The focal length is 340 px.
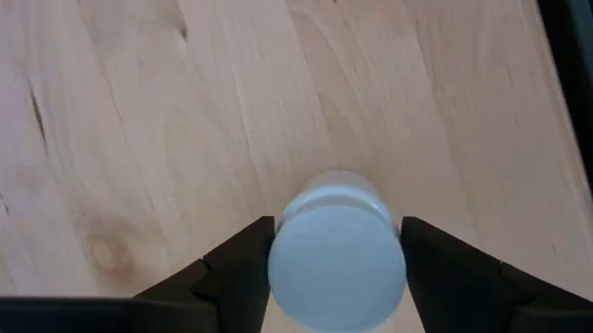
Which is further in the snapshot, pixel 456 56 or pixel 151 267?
pixel 151 267

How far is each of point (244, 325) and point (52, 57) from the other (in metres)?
0.168

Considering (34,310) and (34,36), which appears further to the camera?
(34,36)

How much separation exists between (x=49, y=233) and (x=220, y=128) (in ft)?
0.353

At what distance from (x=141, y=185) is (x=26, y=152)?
0.065 metres

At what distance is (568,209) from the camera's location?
0.468 feet

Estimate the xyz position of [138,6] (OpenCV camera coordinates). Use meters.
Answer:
(-0.074, -0.075, 0.160)

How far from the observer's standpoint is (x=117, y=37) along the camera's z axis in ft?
0.532

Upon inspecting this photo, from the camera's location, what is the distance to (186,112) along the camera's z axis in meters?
0.161

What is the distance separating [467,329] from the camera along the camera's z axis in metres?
0.068

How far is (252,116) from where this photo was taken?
0.514 ft

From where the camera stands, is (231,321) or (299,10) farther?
(299,10)

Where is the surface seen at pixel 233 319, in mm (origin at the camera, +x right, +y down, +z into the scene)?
(-12, 30, 67)

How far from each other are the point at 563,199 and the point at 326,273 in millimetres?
120

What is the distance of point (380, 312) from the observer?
8.7 centimetres

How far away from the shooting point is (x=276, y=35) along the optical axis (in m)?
0.153

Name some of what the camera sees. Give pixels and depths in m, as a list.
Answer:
- white pill bottle [337, 265]: 0.086 m

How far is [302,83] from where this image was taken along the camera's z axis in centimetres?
15.3
